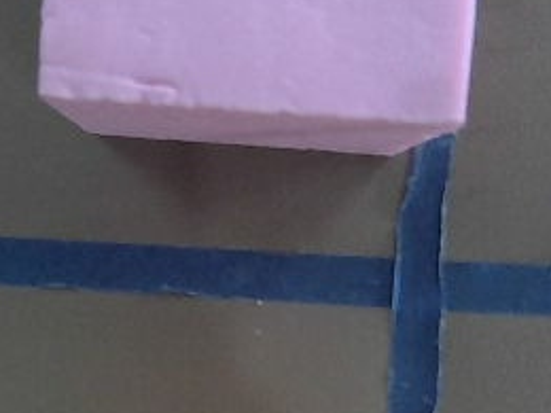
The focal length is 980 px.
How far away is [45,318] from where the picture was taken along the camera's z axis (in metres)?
0.194

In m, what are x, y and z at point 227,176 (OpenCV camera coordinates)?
(-0.010, -0.006, 0.198)

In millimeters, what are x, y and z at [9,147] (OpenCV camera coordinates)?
(-54, -12, 195)

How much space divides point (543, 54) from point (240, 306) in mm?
77

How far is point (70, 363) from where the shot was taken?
19.4 cm

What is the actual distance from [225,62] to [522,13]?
8.5cm

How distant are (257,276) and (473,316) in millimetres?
43

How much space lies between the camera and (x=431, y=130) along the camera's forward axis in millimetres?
148

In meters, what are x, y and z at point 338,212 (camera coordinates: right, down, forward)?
(0.012, 0.001, 0.199)

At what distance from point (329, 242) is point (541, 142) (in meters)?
0.046

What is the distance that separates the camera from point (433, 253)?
200mm

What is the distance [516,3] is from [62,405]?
0.395 ft

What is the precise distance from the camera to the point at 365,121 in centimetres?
14.3

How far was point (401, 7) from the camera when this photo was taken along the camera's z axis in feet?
0.464

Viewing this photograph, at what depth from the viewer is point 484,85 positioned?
0.201m

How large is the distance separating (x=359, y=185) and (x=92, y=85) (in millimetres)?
75

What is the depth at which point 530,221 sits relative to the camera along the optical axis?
20.1 centimetres

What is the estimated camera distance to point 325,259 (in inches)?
7.81
